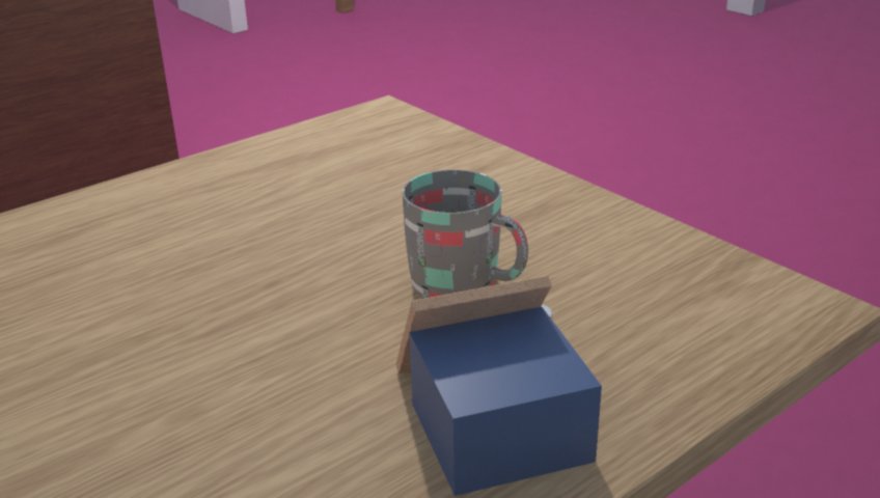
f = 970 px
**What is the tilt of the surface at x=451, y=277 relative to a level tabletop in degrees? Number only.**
85

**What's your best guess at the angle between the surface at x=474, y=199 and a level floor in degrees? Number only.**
89

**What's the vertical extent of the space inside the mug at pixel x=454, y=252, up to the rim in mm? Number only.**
85

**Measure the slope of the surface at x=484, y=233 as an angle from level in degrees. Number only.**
89

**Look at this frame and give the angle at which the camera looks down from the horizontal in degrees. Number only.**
30

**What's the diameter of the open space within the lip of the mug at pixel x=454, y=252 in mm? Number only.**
80

